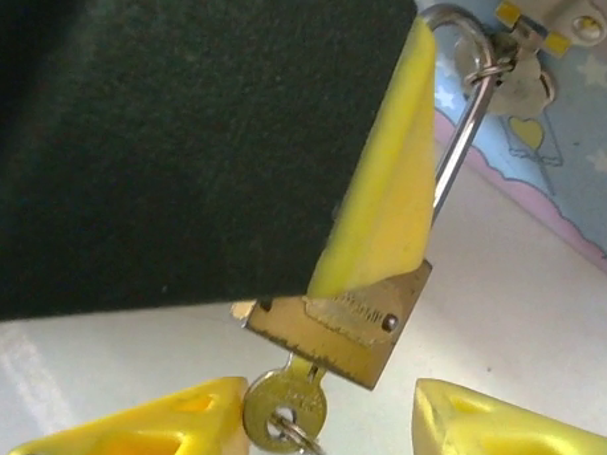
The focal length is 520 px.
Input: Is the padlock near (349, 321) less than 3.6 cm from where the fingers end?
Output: Yep
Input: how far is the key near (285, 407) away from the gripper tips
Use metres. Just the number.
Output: 0.010
